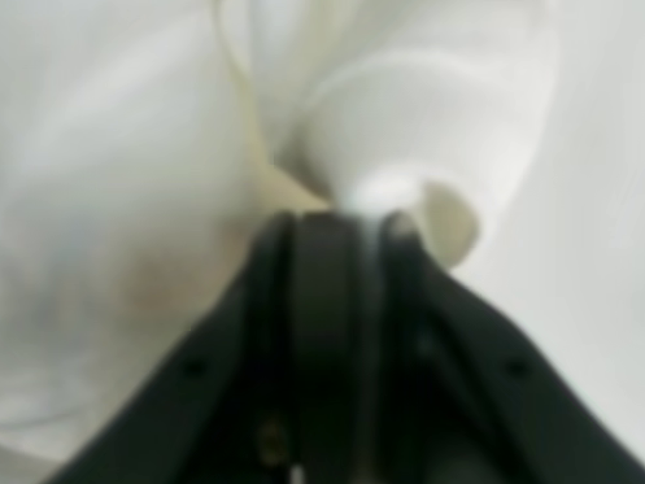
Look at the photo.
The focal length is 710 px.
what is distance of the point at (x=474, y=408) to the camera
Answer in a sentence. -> The range from the camera to the point at (x=474, y=408) is 3.1 in.
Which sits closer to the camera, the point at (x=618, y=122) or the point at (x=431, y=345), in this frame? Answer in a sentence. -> Out of the point at (x=618, y=122) and the point at (x=431, y=345), closest to the camera is the point at (x=431, y=345).
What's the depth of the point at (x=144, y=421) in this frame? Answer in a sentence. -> The point at (x=144, y=421) sits 3.0 in from the camera.
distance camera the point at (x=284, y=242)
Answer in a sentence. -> Along the camera's viewing axis, the point at (x=284, y=242) is 4.2 in out.
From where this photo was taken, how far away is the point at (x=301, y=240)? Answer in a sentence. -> The distance between the lens and the point at (x=301, y=240) is 4.0 in.
